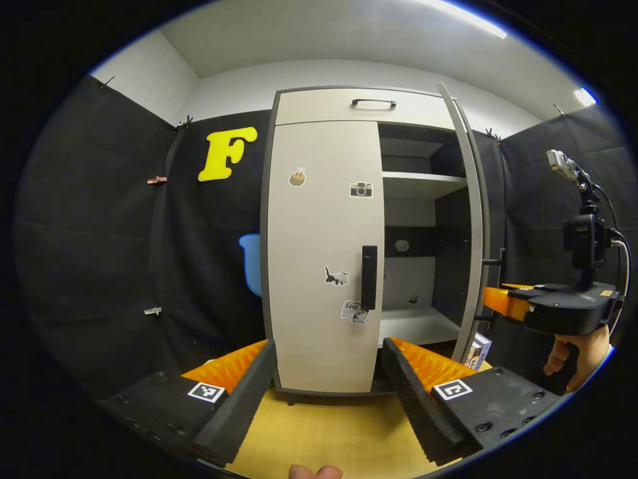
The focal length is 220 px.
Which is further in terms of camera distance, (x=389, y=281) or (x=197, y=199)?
(x=197, y=199)

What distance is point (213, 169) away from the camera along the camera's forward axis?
2.857 ft

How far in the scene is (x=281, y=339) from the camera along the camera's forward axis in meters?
0.47

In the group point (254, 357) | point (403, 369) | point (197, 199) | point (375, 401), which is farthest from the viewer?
point (197, 199)

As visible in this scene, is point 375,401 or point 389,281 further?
point 389,281

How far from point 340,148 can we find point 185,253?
0.86 metres

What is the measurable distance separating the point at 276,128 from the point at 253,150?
0.47m

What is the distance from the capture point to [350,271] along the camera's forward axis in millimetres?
445

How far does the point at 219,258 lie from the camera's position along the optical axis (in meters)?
0.87

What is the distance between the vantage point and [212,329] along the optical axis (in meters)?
0.88

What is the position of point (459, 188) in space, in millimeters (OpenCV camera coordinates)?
(397, -167, 493)

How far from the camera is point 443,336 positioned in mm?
445

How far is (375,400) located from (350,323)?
0.40 metres

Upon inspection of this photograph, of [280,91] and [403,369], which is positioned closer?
[403,369]

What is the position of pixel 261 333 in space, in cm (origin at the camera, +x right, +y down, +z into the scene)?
(-27.1, 49.4, 87.4)

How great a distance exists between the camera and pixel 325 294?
0.45m

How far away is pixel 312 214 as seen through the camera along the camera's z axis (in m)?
0.45

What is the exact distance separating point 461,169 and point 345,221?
0.37 m

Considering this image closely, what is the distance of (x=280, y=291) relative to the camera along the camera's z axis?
46.2cm

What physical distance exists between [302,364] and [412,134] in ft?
2.52

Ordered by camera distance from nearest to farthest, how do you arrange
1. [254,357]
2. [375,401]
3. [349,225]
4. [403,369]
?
[403,369] < [254,357] < [349,225] < [375,401]

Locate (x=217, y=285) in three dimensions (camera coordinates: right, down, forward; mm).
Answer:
(-466, 237, 876)

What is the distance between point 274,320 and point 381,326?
0.33m
